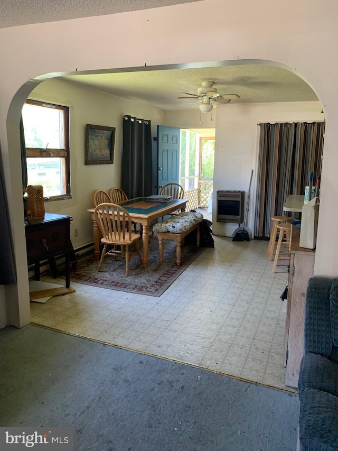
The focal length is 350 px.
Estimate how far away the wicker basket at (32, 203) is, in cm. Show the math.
Edges: (32, 185), (36, 221)
Physical size ~ 32.3 cm
Size in pixels = sqrt((36 - 32)**2 + (221 - 185)**2) = 36 px
Depth = focal length * physical size / size in pixels = 350 * 32.3 / 36 = 314.0 cm
